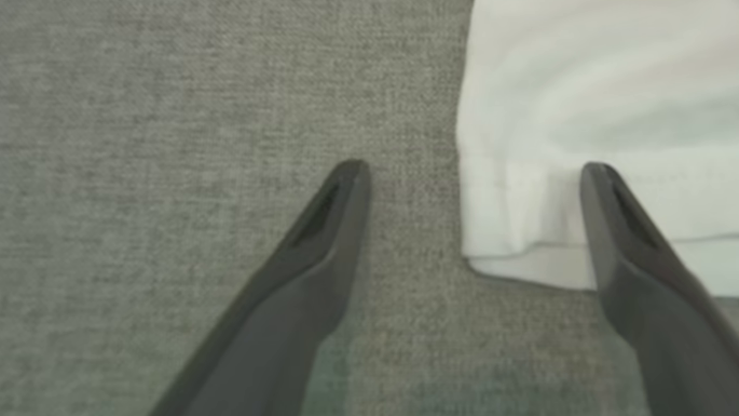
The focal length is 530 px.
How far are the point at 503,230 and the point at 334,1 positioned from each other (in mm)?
62

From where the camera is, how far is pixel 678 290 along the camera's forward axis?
0.070 metres

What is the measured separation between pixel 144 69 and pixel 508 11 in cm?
7.7

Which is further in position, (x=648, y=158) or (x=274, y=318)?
(x=648, y=158)

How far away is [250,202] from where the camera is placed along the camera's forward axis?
105 millimetres

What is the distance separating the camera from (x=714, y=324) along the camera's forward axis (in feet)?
0.213

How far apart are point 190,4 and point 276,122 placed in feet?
0.118

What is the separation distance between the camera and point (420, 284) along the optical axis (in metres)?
0.097

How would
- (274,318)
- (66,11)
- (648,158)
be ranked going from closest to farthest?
(274,318)
(648,158)
(66,11)

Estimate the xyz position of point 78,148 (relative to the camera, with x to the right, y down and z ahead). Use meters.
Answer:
(-0.056, -0.012, 0.111)

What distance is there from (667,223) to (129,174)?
4.10 inches

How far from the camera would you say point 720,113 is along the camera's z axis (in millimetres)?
95

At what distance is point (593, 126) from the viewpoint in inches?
3.91

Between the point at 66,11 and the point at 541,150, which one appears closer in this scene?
the point at 541,150

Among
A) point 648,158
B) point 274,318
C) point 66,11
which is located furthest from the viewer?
point 66,11

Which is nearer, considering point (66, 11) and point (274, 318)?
point (274, 318)

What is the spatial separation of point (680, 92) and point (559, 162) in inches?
1.13

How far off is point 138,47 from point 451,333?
0.286 feet

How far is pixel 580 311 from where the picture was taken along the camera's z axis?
0.305ft

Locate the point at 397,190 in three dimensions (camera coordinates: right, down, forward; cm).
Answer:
(0.5, -0.3, 10.2)

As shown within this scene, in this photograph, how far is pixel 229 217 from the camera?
0.343 ft

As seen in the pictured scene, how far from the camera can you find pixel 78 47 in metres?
0.118

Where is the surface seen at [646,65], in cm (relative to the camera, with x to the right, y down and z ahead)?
(5.8, -3.0, 10.0)
